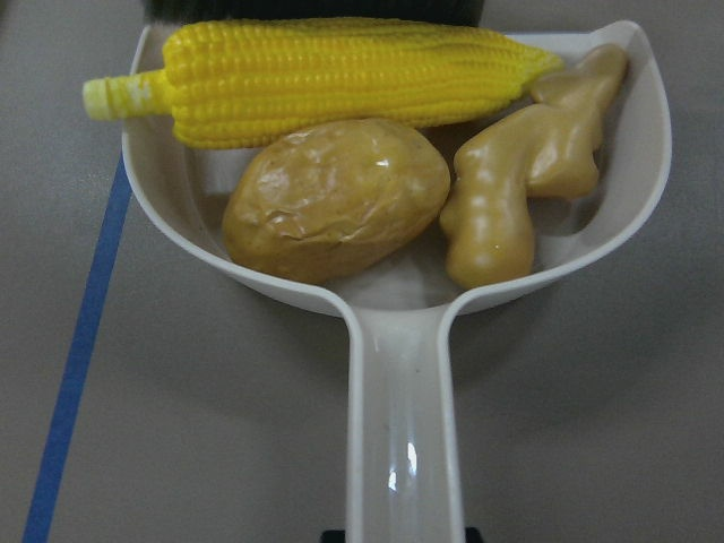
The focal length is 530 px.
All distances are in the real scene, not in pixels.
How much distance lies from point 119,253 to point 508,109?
0.619 ft

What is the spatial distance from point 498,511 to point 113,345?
174mm

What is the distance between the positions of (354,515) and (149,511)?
111mm

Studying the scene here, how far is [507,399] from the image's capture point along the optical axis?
22.1cm

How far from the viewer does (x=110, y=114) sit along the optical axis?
0.633ft

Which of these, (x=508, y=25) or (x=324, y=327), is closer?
(x=324, y=327)

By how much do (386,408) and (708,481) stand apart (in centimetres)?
15.0

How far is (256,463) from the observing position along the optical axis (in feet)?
0.699

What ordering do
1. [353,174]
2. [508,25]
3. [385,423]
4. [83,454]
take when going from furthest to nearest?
1. [508,25]
2. [83,454]
3. [353,174]
4. [385,423]

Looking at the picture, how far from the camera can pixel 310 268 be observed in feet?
0.643

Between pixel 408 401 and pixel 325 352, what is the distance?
0.077 metres

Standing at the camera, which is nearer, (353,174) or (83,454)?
(353,174)

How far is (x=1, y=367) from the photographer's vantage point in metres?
0.225

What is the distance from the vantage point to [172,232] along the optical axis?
0.188m

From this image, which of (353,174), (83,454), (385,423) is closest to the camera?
(385,423)

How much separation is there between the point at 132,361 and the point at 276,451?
0.073 m

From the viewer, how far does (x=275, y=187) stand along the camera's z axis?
0.187 meters

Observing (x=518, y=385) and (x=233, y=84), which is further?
(x=518, y=385)

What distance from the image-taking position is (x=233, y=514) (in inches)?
8.16

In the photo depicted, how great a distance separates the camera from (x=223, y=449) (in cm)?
21.5

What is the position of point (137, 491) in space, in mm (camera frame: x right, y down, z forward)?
(-90, 87, 210)

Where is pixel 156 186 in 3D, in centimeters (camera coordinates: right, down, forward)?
(-8.1, -3.5, 20.7)

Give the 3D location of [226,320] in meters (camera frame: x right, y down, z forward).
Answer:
(-0.060, 0.020, 0.231)
